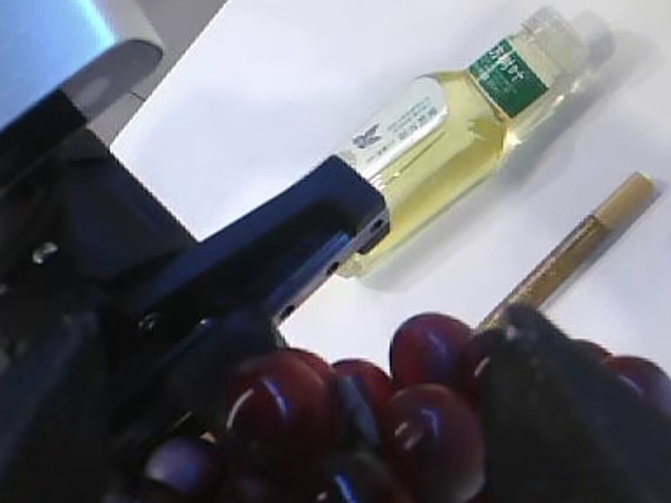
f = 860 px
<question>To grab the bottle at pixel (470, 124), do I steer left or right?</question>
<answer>Right.</answer>
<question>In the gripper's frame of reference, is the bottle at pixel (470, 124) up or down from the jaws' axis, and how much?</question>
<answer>Down: 11.9 cm.</answer>
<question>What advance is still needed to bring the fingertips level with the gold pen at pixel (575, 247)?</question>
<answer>28.9 cm.</answer>
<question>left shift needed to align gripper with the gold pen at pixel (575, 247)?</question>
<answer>Nope.</answer>
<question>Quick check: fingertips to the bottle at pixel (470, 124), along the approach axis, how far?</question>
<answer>35.9 cm.</answer>
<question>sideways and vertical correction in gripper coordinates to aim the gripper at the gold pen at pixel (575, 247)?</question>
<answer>Right: 15.6 cm and down: 16.1 cm.</answer>
